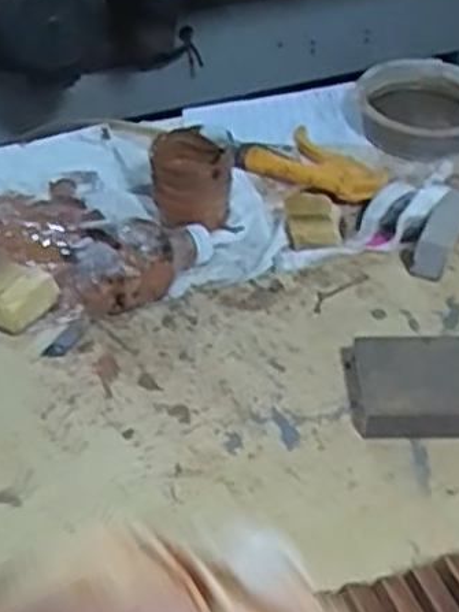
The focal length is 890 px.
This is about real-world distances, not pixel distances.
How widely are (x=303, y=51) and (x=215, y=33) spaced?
0.662ft

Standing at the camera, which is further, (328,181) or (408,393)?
(328,181)

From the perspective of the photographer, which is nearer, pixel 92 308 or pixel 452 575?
pixel 452 575

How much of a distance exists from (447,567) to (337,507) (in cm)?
10.2

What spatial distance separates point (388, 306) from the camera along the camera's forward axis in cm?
68.2

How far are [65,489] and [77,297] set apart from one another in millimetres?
188

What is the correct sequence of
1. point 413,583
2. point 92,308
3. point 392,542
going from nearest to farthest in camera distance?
point 413,583 → point 392,542 → point 92,308

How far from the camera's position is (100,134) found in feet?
2.765

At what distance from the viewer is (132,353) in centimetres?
64.4

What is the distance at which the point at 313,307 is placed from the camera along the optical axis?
68.2 cm

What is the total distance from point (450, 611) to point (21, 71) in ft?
3.640

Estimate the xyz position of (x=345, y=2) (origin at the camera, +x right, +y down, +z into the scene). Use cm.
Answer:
(23.6, -62.0, 183.9)

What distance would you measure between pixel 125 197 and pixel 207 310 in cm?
16.4

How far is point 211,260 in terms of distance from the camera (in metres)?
0.731

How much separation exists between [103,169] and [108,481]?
34.1 centimetres

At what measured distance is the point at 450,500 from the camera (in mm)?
564

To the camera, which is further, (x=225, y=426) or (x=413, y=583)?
(x=225, y=426)

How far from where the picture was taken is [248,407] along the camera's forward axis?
0.609 m

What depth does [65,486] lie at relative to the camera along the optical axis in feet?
1.843

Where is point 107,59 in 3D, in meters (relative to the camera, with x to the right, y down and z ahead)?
(-0.227, -0.456, 1.650)

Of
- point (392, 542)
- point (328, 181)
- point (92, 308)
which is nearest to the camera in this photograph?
point (392, 542)

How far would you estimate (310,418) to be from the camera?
605 mm

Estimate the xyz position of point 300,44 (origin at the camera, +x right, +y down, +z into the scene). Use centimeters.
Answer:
(14.4, -53.4, 183.8)
